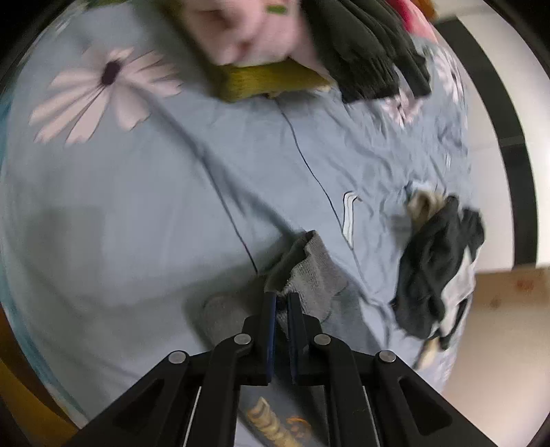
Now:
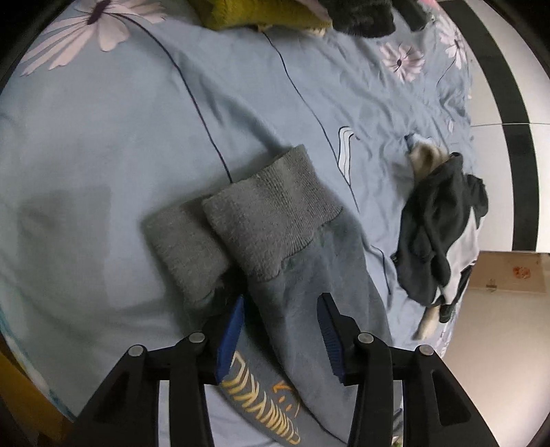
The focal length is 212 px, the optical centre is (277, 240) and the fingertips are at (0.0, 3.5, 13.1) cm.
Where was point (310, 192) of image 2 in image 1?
[326, 273]
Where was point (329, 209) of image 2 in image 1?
[338, 285]
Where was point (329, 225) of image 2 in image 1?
[337, 296]
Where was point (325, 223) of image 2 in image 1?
[334, 295]
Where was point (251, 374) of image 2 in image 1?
[272, 411]
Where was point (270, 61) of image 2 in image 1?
[282, 136]
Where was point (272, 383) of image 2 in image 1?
[288, 417]
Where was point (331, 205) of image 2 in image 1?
[340, 281]
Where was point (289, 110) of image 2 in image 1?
[300, 190]
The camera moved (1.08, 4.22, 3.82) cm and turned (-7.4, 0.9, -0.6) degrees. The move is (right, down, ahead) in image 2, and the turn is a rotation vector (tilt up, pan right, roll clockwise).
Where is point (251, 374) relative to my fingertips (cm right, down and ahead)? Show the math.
In image 1: (272, 411)
Lens distortion: too large to triangulate
Depth ≈ 14.3 cm
Right of the camera ≈ -2.0 cm
Down from the camera ≈ 10.6 cm
From the fingertips = (right, down, depth) - fingertips = (-2.0, 10.6, 14.3) - (0.0, 3.5, 13.1) = (-2.0, 7.1, 1.2) cm
Between the fingers? no
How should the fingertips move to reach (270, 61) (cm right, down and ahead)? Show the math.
In image 1: (282, 136)
Lens distortion: too large to triangulate
Depth ≈ 16.1 cm
Right of the camera ≈ -0.8 cm
Down from the camera ≈ -18.7 cm
From the fingertips = (right, down, depth) - fingertips = (-0.8, -18.7, 16.1) - (0.0, 3.5, 13.1) = (-0.8, -22.2, 3.0) cm
Between the fingers? no
